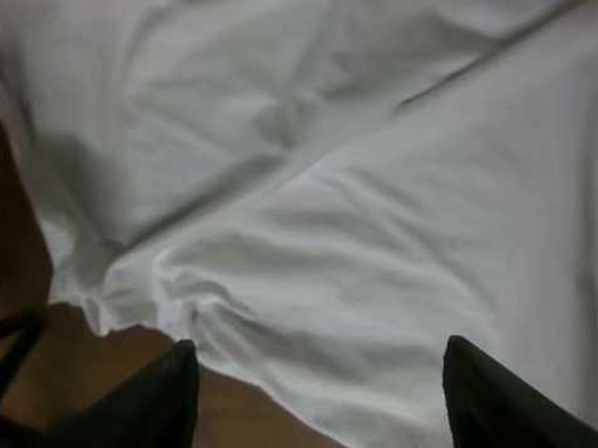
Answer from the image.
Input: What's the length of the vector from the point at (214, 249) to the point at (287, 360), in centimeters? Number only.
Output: 9.6
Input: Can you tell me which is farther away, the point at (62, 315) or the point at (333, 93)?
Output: point at (62, 315)
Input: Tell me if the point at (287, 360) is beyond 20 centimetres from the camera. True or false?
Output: True.
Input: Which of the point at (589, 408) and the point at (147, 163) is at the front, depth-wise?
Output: point at (589, 408)
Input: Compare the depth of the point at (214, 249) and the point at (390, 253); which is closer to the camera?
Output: point at (390, 253)
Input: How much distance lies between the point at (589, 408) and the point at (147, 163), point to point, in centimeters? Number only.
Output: 30.5
